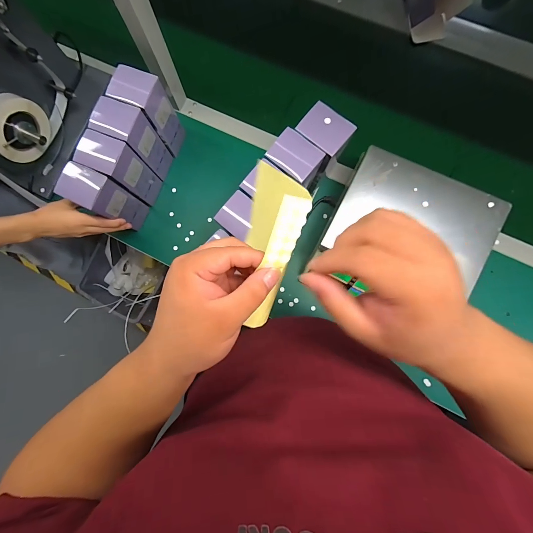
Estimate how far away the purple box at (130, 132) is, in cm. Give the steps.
Edges: (95, 105), (172, 161)
Actual size: about 20.4 cm
Size in the image = sqrt((172 - 95)^2 + (161 - 105)^2) = 95 px
Focal length: about 280 px
Distance = focal length * actual size / size in the image = 280 * 20.4 / 95 = 60.1 cm
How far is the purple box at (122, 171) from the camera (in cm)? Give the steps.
Edges: (79, 140), (161, 188)
Actual size: about 20.1 cm
Size in the image = sqrt((161 - 79)^2 + (188 - 140)^2) = 95 px
Distance = focal length * actual size / size in the image = 280 * 20.1 / 95 = 59.2 cm
